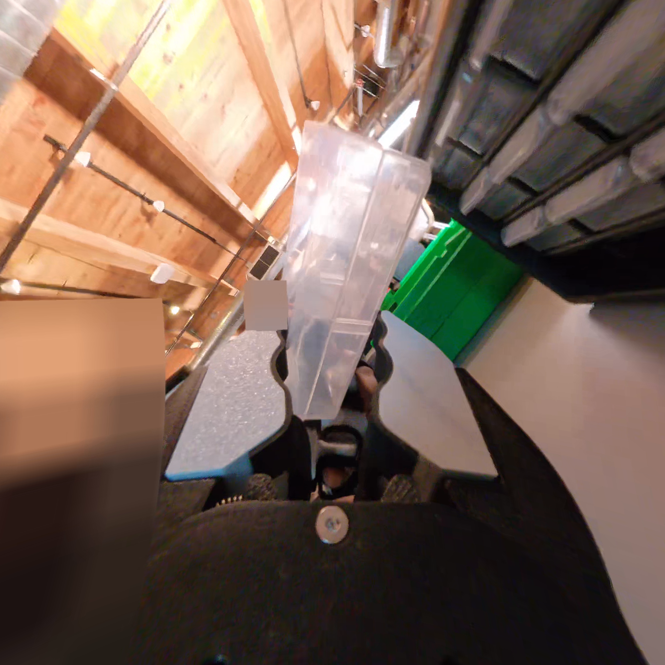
**Question:** Could you figure out which of the point at <507, 609> and the point at <385, 352> is farther away? Return JSON.
**Answer:** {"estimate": "point at <385, 352>"}

**Question:** What's the camera depth reading for the point at <565, 307> (millimeters)? Return JSON.
**Answer:** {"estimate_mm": 284}

**Question:** Roughly how much farther back than the point at <304, 316> is the point at <237, 164> (millimeters)? Return JSON.
**Answer:** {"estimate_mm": 3690}

